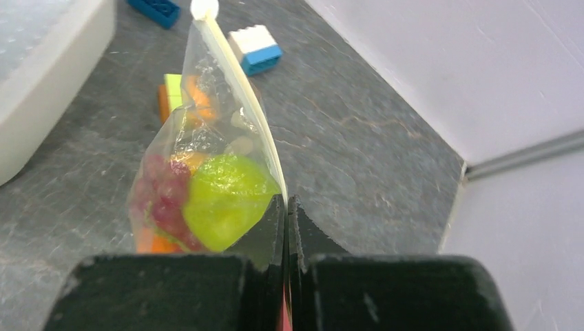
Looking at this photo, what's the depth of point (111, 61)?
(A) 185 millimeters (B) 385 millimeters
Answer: (B)
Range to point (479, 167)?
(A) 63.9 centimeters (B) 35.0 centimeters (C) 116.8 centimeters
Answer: (A)
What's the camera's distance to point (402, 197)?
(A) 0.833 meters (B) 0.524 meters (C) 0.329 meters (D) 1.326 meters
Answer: (B)
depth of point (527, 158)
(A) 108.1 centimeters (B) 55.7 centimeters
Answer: (B)
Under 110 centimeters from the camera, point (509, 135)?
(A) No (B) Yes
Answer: (B)
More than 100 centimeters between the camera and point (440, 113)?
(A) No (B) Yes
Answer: (A)
